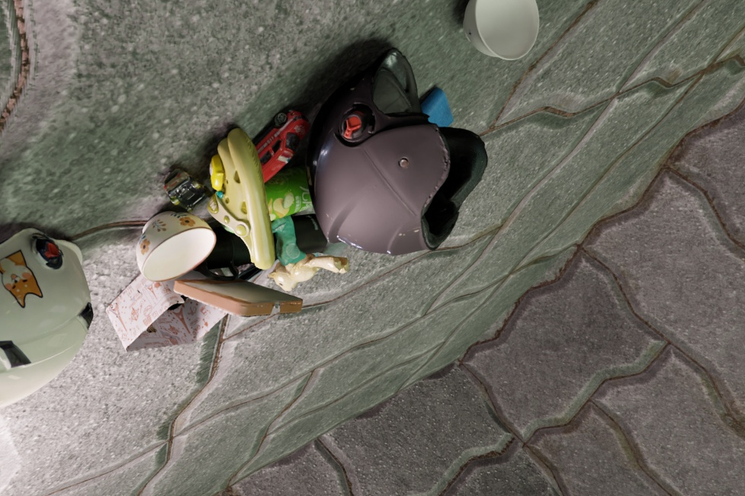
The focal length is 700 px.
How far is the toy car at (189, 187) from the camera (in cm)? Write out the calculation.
Opposite edges: (168, 173), (204, 200)
Physical span across the view ~ 5.9 cm
Span in the image = sqrt((204 - 168)**2 + (200 - 173)**2) = 45 px
Distance = focal length * physical span / span in the image = 700 * 5.9 / 45 = 91.8 cm
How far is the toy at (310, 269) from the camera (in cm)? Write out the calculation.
Opposite edges: (273, 280), (345, 257)
Physical span across the view ~ 13.9 cm
Span in the image = sqrt((345 - 273)**2 + (280 - 257)**2) = 76 px
Distance = focal length * physical span / span in the image = 700 * 13.9 / 76 = 128.0 cm
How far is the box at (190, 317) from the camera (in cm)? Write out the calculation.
Opposite edges: (111, 322), (301, 300)
Physical span across the view ~ 29.7 cm
Span in the image = sqrt((301 - 111)**2 + (322 - 300)**2) = 191 px
Distance = focal length * physical span / span in the image = 700 * 29.7 / 191 = 108.8 cm
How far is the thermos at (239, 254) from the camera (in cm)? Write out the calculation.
Opposite edges: (205, 259), (327, 247)
Physical span across the view ~ 19.5 cm
Span in the image = sqrt((327 - 205)**2 + (259 - 247)**2) = 123 px
Distance = focal length * physical span / span in the image = 700 * 19.5 / 123 = 111.0 cm
